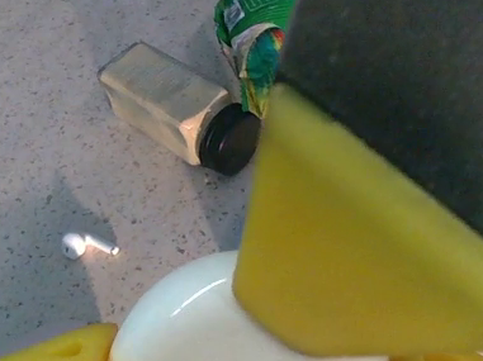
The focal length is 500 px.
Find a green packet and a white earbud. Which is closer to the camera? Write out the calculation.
Green packet: pixel (251, 19), depth ≈ 32.2 cm
White earbud: pixel (74, 242), depth ≈ 28.0 cm
Compare the depths: 28.0 < 32.2
Closer to the camera: white earbud
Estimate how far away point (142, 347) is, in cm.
7.4
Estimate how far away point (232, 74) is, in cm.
36.3
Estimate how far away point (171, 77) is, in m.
0.30
